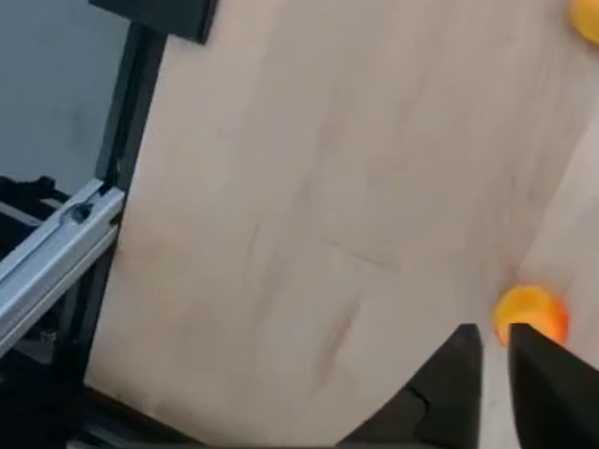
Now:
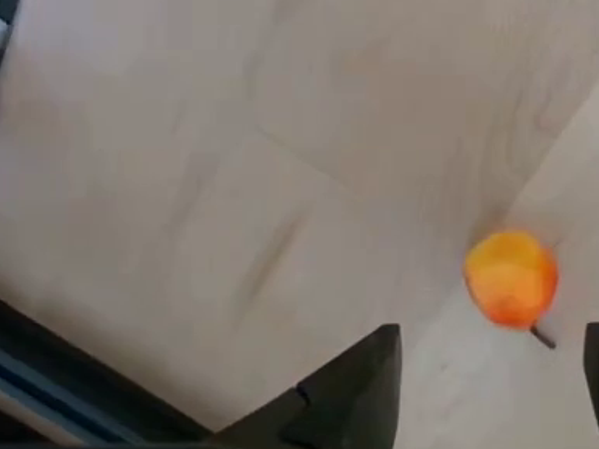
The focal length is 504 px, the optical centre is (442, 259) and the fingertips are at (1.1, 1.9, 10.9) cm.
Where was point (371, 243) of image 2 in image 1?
[415, 312]
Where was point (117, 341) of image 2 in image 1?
[221, 423]
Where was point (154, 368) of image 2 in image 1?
[252, 442]
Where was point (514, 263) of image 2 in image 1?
[531, 310]
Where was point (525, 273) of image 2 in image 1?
[541, 317]
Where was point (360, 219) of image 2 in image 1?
[404, 295]
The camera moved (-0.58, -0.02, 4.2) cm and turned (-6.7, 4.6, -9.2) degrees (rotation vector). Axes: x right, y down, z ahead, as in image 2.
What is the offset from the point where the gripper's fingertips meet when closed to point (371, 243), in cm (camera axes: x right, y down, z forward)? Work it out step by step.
Same point in image 1: (415, 312)
Lens distortion: small
Corrected for the turn = (415, 312) rotated by (6.7, -4.6, 9.2) degrees = (371, 245)
Disparity in y = 245 - 243 = 2 px, too small to triangulate
Depth by eye ~ 18.4 cm
Right of the camera = (x - centre x) * depth / focal length = (371 - 442) * 18.4 / 504 = -2.6 cm
Down from the camera = (y - centre y) * depth / focal length = (243 - 259) * 18.4 / 504 = -0.6 cm
From the fingertips = (right, down, depth) - fingertips = (-2.6, -0.6, 18.4) - (1.1, 1.9, 10.9) = (-3.7, -2.5, 7.5) cm
Between the fingers? no
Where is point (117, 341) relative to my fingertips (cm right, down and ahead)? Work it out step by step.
Same point in image 1: (221, 423)
Lens distortion: small
Corrected for the turn = (221, 423) rotated by (6.7, -4.6, 9.2) degrees = (158, 325)
Disparity in x = 158 - 117 = 41 px
Pixels from centre = 158 - 442 = -284 px
Depth = (focal length * move right - pixels from centre * move ahead) / disparity = (504 * (-0.58) - (-284) * 4.2) / 41 = (-292.32 - (-1192.8)) / 41 = 900.48 / 41 = 22.0 cm
Right of the camera ~ -14.4 cm
Down from the camera ~ 3.6 cm
From the fingertips = (right, down, depth) - fingertips = (-14.4, 3.6, 22.0) - (1.1, 1.9, 10.9) = (-15.5, 1.7, 11.1) cm
Between the fingers? no
